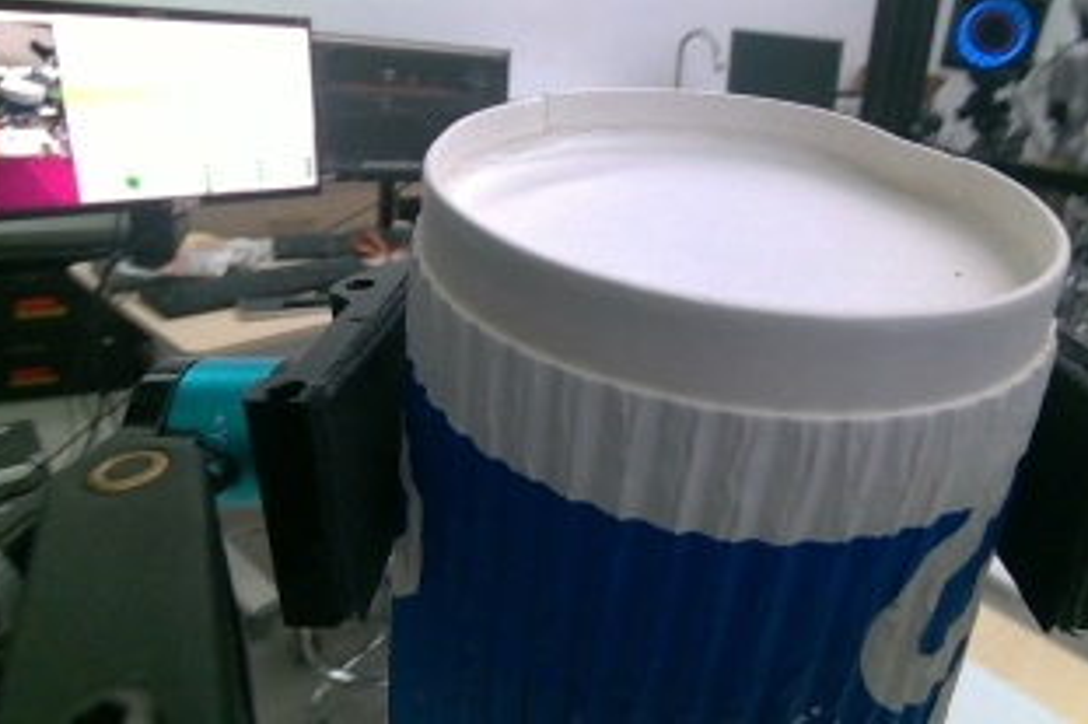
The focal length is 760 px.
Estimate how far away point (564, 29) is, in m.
3.276
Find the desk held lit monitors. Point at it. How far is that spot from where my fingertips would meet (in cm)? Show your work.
Where the fingertips would meet: at (670, 353), depth ≈ 11.4 cm
Desk held lit monitors: at (124, 103), depth ≈ 135.1 cm
Forward = object depth - fingertip depth = 135.1 - 11.4 = 123.7 cm
Right of the fingertips ≈ -87.3 cm
Down from the fingertips ≈ -36.7 cm
Distance = √(forward² + right² + down²) = √(123.7² + (-87.3)² + (-36.7)²) = 155.8 cm
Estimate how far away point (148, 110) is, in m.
1.377
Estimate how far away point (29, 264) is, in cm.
217.4
